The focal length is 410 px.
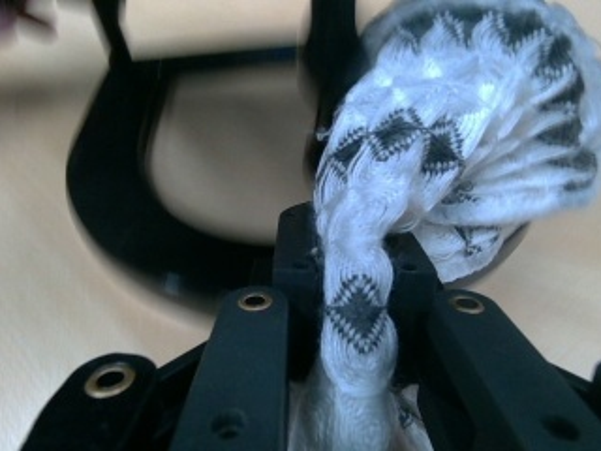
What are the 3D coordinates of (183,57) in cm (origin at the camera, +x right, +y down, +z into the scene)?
(-9.7, -14.0, 33.9)

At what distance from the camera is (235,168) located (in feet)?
0.81

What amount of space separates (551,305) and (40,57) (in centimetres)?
43.3

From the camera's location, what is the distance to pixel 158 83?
31.4cm

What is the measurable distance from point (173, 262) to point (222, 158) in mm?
82

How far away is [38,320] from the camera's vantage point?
0.601ft

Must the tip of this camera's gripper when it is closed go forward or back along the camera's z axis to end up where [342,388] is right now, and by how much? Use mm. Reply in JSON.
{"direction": "back", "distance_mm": 41}

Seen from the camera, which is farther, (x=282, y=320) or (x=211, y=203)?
(x=211, y=203)

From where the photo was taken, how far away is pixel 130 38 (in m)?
0.38

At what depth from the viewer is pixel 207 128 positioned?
277 mm

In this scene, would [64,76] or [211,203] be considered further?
[64,76]

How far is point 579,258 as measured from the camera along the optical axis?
19.3 centimetres

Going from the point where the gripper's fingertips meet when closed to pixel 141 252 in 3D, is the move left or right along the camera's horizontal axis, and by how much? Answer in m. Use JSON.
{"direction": "left", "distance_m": 0.089}

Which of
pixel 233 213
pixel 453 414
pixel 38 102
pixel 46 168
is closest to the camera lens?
pixel 453 414

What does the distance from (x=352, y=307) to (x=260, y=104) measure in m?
0.25

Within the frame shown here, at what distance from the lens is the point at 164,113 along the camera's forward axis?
29.3 centimetres

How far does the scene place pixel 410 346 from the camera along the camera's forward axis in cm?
8.1

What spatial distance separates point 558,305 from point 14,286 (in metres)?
0.25

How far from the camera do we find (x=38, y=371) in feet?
0.55

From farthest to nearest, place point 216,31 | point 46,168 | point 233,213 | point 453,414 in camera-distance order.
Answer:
point 216,31, point 46,168, point 233,213, point 453,414

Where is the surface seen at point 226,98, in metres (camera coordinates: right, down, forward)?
(-0.055, -0.094, 0.302)

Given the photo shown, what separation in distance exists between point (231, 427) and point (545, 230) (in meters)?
0.21

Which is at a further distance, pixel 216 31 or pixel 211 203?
pixel 216 31

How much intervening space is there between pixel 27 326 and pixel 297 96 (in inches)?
8.60

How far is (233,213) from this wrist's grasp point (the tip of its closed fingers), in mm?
120

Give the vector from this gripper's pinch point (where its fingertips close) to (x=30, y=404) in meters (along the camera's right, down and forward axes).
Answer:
(-0.115, 0.063, 0.046)

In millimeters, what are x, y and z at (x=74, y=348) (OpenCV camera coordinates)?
(-96, 52, 174)
